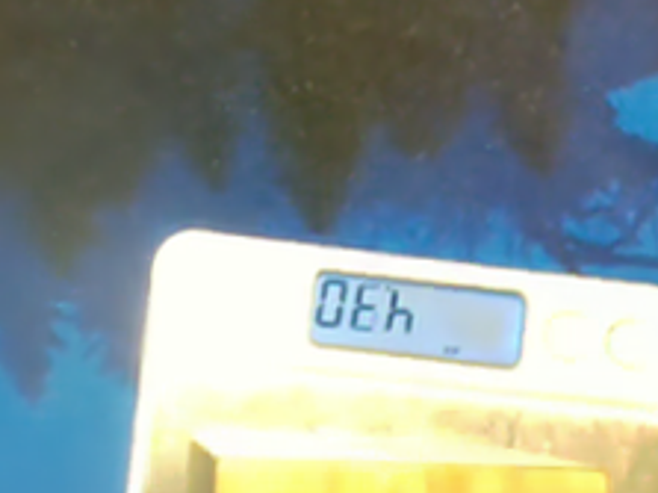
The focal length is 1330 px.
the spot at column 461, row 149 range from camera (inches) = 11
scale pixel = column 210, row 349
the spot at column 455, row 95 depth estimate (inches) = 11
